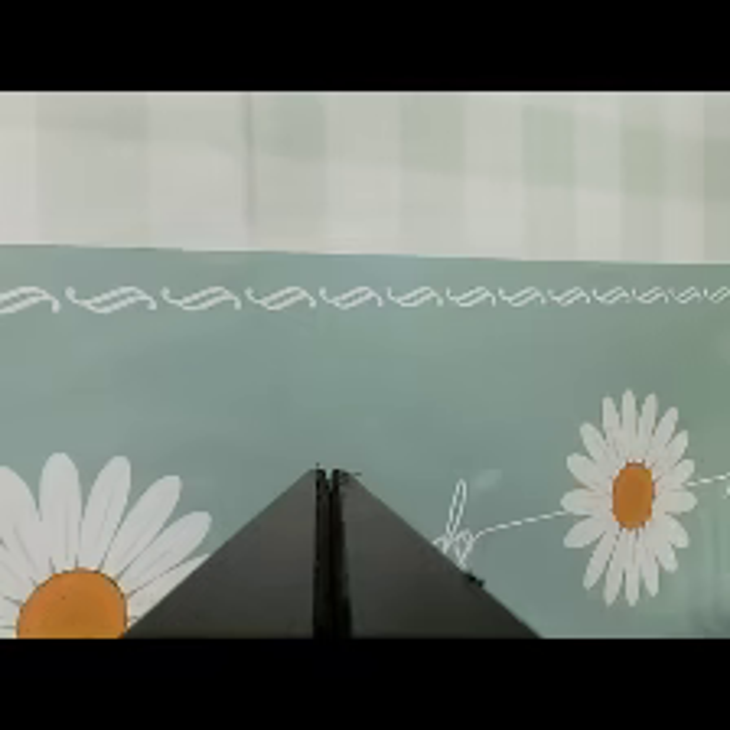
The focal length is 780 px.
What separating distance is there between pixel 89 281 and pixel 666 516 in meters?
0.352

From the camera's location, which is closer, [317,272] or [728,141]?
[317,272]

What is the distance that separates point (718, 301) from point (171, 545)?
14.57 inches

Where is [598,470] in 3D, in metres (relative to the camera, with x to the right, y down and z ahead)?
(0.140, 0.051, 0.426)

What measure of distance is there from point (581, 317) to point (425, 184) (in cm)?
12.2

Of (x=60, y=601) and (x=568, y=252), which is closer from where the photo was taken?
(x=60, y=601)

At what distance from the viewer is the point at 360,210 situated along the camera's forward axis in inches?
13.48

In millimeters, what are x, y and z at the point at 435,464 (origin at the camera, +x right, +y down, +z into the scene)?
(44, 41, 367)

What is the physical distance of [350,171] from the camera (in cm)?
33.9

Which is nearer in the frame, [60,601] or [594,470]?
[60,601]

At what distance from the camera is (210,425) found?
0.308 m

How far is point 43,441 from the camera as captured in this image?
0.274 meters

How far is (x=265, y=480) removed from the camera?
0.321m

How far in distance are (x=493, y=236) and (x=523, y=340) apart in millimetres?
55

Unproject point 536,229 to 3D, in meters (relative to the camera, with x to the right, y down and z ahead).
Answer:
(0.100, -0.076, 0.401)

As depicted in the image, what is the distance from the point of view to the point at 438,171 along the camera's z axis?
14.37 inches

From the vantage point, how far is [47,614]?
0.901 ft

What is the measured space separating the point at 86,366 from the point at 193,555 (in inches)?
3.31

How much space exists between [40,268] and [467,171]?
0.667 ft

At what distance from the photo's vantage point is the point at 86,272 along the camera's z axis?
0.281 m

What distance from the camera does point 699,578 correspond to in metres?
0.477
